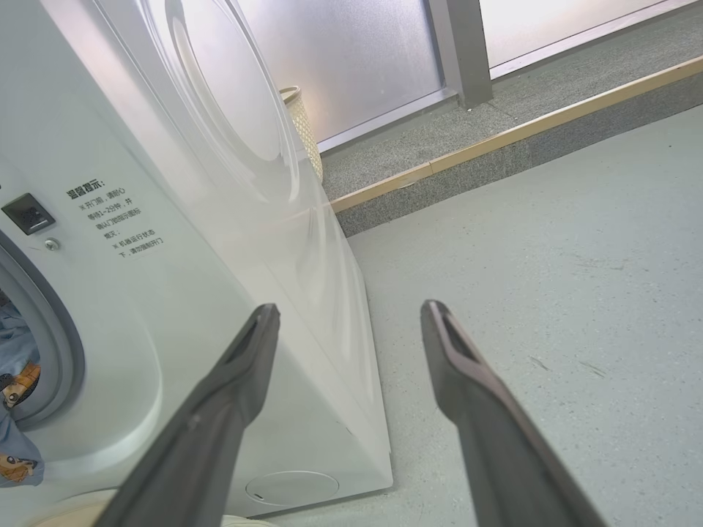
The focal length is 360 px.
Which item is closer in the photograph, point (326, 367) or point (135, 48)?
point (135, 48)

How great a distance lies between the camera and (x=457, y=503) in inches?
17.14

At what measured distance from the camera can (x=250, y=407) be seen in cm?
8.3

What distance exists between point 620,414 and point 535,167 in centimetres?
65.8

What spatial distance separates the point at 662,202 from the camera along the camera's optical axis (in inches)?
26.37

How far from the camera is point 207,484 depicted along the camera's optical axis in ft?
0.208

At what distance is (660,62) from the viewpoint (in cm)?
82.9

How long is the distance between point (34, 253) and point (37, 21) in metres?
0.151

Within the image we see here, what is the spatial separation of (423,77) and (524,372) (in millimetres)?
870

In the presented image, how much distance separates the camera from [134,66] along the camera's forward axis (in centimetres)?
20.0

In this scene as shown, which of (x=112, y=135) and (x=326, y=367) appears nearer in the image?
(x=112, y=135)

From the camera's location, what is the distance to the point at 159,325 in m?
0.257

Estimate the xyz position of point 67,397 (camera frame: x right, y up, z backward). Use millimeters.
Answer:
(-271, -128, -334)

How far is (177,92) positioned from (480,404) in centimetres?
26.1

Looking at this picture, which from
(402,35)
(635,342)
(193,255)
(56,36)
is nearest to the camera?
(56,36)

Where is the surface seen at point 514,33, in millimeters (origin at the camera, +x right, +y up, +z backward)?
(449, 637, -981)

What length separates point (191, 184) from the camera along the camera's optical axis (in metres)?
0.223
